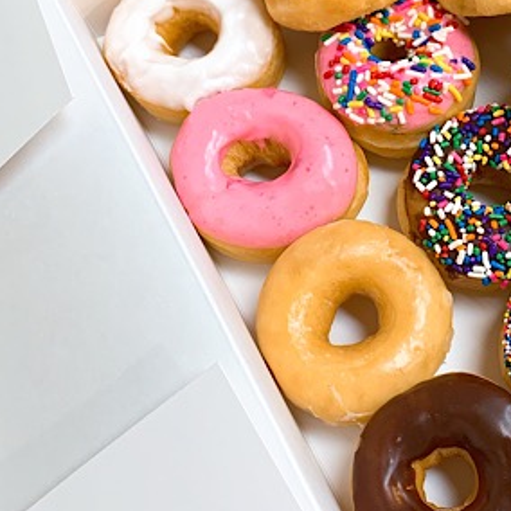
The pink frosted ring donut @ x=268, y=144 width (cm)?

8.7 centimeters, roughly.

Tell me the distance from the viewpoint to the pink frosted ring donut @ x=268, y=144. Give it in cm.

I'd estimate 75.3 centimeters.

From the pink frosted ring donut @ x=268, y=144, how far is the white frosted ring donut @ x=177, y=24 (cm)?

It comes to 7.4 centimeters.

